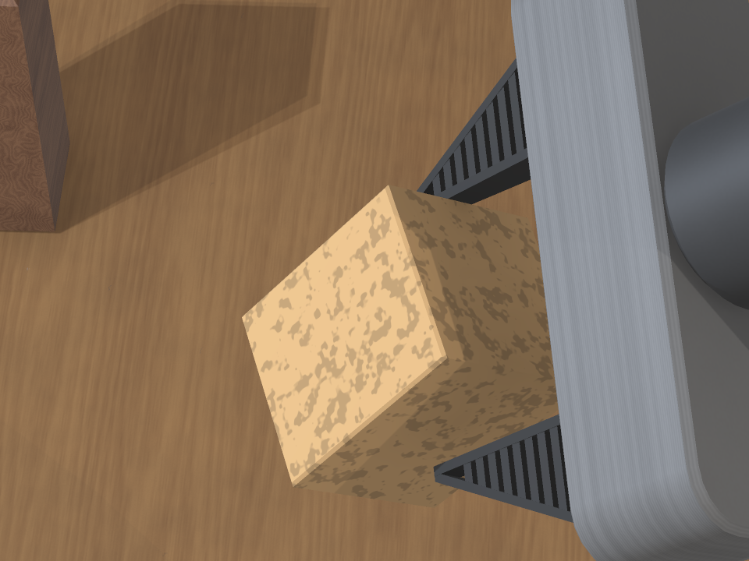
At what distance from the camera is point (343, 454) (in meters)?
0.766

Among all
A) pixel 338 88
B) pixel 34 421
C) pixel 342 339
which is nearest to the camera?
pixel 342 339

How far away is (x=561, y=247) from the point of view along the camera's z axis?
0.718 meters

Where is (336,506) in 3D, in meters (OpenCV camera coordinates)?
(-0.023, 0.137, 1.864)

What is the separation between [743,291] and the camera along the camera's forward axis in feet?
2.279

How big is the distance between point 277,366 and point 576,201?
106 millimetres

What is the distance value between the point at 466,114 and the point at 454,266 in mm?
1312

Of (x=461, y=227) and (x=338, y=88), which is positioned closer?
(x=461, y=227)

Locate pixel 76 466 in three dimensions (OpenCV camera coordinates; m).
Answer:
(-0.184, 0.115, 1.888)

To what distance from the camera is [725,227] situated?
2.246ft

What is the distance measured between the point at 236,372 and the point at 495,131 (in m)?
1.175

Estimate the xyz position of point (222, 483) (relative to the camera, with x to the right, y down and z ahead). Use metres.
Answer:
(-0.093, 0.124, 1.877)

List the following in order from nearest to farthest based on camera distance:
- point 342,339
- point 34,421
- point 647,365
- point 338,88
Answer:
1. point 647,365
2. point 342,339
3. point 34,421
4. point 338,88

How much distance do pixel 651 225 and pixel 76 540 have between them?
119.2 centimetres

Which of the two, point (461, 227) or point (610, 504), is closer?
point (610, 504)

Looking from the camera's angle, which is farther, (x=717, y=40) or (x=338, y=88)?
(x=338, y=88)

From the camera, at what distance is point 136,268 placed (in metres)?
1.990

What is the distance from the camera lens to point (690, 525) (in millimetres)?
682

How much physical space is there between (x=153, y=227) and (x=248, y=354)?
127mm

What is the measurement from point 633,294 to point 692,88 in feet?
0.180

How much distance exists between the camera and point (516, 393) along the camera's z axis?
0.764m

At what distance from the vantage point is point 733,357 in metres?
0.699

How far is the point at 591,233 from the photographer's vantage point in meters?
0.712
